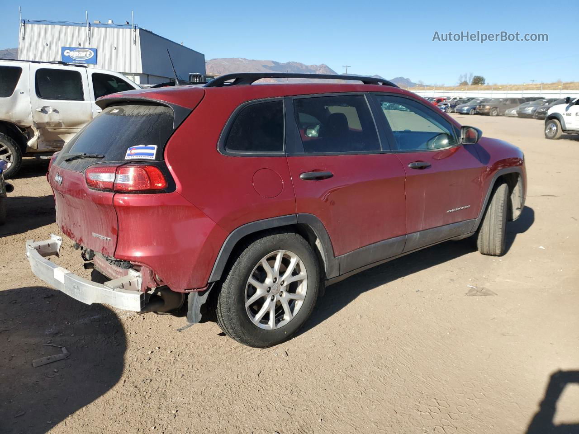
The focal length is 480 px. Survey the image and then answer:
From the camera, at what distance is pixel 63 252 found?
515 centimetres

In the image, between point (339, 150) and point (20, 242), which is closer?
point (339, 150)

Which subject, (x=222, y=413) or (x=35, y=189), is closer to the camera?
(x=222, y=413)

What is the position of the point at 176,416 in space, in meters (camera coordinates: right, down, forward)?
(-0.64, 1.13, 2.71)

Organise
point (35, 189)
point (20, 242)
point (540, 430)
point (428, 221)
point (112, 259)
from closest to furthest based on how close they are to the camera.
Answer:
1. point (540, 430)
2. point (112, 259)
3. point (428, 221)
4. point (20, 242)
5. point (35, 189)

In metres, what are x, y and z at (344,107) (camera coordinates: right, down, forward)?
(0.44, -0.88, 3.82)

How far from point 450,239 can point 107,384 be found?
3.29 m

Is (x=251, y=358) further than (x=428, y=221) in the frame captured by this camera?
No

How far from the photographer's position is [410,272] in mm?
4836

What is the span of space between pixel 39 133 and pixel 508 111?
3582 cm

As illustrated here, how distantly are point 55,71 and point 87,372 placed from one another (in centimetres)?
771

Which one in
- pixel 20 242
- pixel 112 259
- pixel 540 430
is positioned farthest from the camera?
pixel 20 242

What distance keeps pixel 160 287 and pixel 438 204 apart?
2591 millimetres

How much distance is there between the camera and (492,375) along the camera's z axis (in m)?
3.10

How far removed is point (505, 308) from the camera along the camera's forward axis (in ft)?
13.2

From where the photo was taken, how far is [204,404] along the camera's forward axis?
281 centimetres

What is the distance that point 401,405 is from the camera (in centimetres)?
281

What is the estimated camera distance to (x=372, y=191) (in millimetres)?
3699

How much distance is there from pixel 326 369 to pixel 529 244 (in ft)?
12.1

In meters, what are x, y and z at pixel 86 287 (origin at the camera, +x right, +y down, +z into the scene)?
(-1.23, 0.43, 2.88)

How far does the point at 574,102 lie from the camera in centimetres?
1755

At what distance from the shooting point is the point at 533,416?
2.71 meters

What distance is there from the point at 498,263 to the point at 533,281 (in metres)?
0.50
